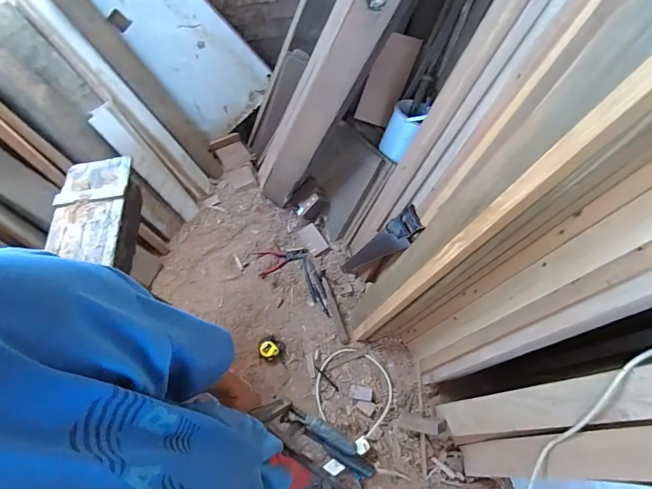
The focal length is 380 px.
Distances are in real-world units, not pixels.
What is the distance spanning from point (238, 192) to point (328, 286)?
0.568 meters

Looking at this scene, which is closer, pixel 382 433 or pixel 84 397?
pixel 84 397

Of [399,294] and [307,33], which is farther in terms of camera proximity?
[307,33]

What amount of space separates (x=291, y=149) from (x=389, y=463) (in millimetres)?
1119

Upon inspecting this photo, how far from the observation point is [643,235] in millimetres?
614

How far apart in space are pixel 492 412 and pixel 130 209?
115.2 centimetres

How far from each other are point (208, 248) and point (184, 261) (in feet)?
0.344

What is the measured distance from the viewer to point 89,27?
121.1cm

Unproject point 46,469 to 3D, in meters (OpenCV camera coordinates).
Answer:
(-0.128, 0.103, 0.173)

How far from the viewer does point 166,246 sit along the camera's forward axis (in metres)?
1.487

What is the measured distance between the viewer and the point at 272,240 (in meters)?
1.526

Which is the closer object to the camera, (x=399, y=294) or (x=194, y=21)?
(x=399, y=294)

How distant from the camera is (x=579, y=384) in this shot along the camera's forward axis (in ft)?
2.658

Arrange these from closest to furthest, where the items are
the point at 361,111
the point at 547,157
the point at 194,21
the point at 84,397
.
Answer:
the point at 84,397, the point at 547,157, the point at 194,21, the point at 361,111

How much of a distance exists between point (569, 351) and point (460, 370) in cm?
28.8

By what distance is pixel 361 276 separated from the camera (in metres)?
1.423

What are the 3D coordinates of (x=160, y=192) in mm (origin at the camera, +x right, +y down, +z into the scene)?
(-635, -201, 1440)

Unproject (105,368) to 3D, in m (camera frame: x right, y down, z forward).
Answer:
(-0.118, 0.066, 0.201)

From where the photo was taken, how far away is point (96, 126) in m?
1.277

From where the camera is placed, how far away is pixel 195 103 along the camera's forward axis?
157.0cm

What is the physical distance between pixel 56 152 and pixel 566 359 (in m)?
1.634

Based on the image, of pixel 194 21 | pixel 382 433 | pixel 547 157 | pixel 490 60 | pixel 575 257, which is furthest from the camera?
pixel 194 21

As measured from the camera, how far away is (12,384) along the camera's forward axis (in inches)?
6.28
